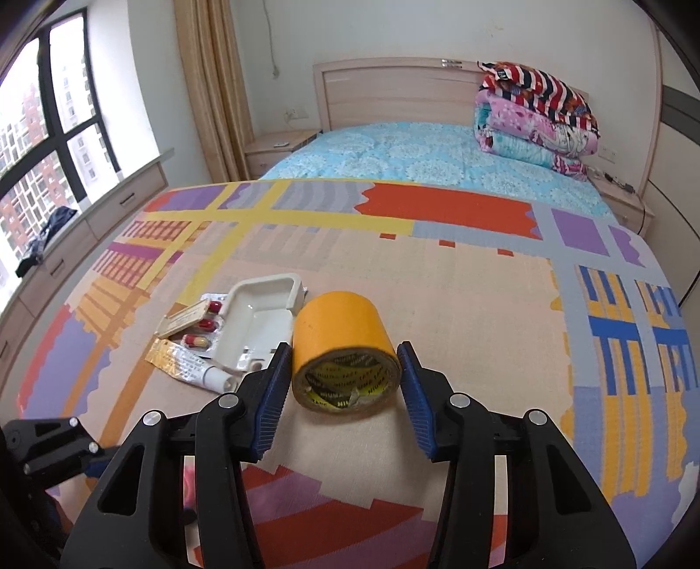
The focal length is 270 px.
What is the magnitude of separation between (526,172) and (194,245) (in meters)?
1.222

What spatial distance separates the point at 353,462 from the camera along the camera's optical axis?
11.5 cm

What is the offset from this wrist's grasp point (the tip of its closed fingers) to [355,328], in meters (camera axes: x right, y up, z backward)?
(0.001, 0.019, 0.019)

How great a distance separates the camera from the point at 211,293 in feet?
0.678

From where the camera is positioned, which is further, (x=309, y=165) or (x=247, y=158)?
(x=247, y=158)

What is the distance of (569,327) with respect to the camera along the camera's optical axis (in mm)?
140

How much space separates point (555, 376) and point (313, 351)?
145 mm

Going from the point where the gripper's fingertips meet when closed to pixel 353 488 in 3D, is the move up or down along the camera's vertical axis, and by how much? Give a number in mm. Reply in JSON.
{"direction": "down", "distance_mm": 63}

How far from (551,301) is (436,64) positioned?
168.3 centimetres

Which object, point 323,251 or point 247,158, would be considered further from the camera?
point 247,158

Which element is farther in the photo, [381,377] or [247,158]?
[247,158]

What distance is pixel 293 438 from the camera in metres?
0.126

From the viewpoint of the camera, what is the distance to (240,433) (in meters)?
0.065

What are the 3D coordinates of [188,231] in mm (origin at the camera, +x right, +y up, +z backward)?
(-200, 67, -287)

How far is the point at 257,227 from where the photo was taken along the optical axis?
0.866ft

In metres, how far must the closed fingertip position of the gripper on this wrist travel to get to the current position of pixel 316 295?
0.074

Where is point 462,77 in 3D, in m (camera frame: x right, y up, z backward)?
(0.668, 1.238, -1.131)

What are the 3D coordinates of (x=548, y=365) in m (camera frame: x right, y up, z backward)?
(0.123, -0.049, -0.128)

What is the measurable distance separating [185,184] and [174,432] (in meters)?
1.805

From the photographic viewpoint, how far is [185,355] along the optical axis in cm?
15.8

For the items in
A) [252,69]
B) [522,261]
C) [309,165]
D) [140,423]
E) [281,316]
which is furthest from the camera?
[252,69]

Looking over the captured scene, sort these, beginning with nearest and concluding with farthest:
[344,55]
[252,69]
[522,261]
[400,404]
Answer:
[400,404], [522,261], [344,55], [252,69]

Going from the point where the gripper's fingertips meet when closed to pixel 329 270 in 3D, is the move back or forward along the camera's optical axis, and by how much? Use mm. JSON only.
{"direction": "forward", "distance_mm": 77}

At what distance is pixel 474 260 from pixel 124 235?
1.633 ft

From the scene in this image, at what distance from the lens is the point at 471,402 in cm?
7.4

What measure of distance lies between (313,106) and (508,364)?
2.041m

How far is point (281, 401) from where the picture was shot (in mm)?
94
